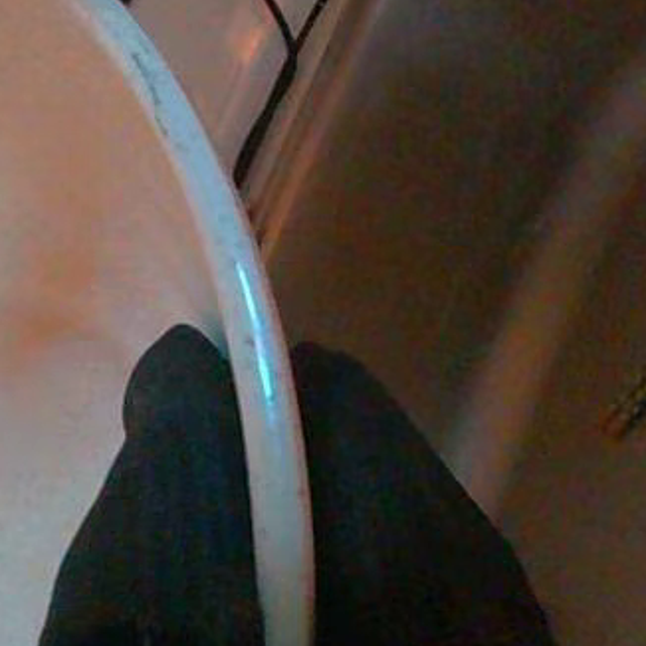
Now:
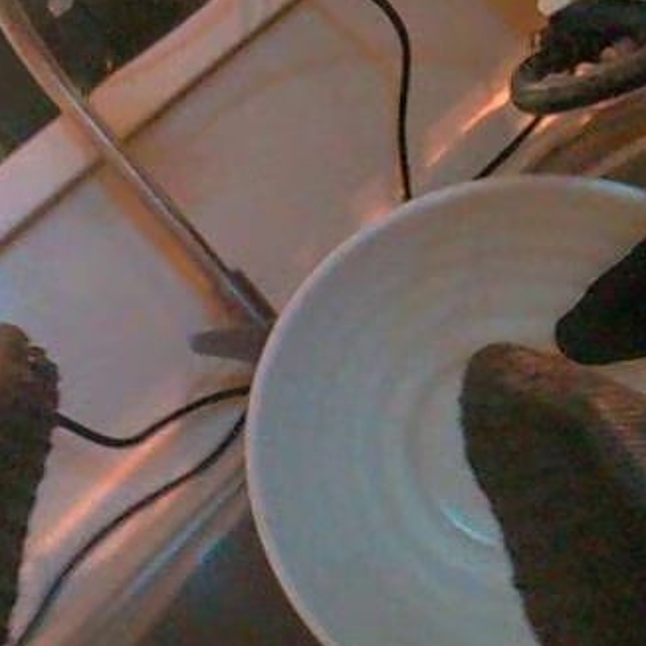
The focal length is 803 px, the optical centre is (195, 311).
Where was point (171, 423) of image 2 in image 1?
hidden
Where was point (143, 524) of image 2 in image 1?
hidden
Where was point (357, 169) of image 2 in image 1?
[214, 5]
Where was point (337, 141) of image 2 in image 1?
out of view
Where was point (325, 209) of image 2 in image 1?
[198, 58]
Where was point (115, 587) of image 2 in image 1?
hidden
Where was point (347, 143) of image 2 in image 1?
out of view
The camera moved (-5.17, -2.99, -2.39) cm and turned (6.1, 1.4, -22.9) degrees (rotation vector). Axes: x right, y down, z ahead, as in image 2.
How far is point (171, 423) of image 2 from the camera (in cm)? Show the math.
Match in image 1: hidden, so can't triangulate
Depth ≈ 53.5 cm
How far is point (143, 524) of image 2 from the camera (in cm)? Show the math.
Match in image 1: hidden, so can't triangulate
Depth ≈ 52.1 cm
